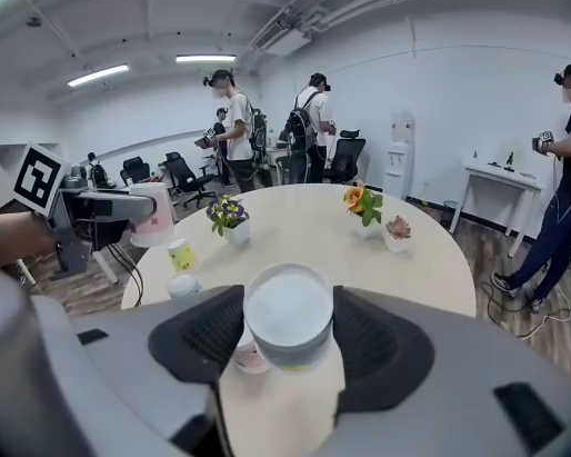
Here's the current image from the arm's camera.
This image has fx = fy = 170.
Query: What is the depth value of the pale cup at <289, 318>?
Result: 0.073m
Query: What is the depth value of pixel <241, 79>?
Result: 3.603m
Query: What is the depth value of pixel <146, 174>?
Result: 2.312m
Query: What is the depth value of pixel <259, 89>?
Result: 3.976m
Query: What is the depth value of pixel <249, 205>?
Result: 0.752m
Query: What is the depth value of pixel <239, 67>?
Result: 3.275m
